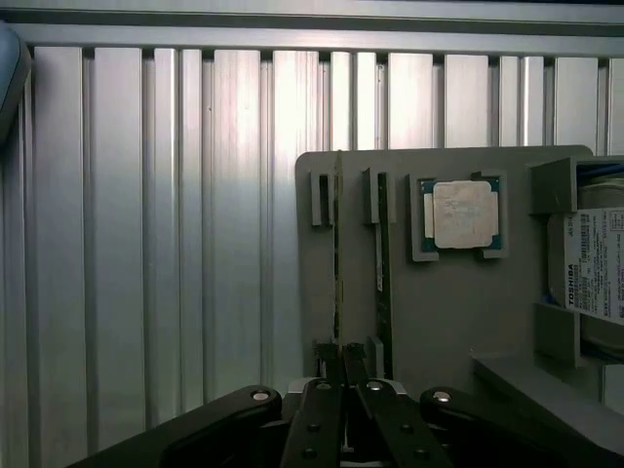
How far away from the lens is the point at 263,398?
0.329 feet

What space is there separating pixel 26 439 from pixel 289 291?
20.6 centimetres

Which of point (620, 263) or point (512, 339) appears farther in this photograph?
point (512, 339)

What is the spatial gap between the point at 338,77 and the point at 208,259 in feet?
0.51

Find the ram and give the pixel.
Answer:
[338,253]

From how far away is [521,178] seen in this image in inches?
10.32

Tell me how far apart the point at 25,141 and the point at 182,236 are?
0.12 m

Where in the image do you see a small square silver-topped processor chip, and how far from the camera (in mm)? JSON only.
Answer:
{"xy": [463, 215], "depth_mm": 246}

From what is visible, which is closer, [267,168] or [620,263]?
[620,263]

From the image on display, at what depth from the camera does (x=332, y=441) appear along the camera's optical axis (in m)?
0.08

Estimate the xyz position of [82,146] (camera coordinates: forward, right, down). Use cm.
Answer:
(25.7, -15.4, -6.2)

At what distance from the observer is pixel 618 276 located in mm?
199

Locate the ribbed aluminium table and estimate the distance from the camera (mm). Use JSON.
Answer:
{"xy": [196, 245], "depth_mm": 261}

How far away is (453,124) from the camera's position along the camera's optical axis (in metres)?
0.27

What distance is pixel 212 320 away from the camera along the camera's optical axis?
0.26 meters

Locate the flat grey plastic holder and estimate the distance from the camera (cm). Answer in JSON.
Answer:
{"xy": [448, 312], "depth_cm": 26.0}

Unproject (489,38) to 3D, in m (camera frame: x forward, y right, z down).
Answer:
(0.268, 0.126, -0.141)

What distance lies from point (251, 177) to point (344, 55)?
0.11 metres

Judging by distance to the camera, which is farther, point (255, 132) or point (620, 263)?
point (255, 132)

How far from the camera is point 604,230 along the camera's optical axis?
207 millimetres

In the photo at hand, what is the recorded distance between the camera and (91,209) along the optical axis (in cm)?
25.9

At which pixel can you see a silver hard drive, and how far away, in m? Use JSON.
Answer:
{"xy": [595, 264], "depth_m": 0.215}
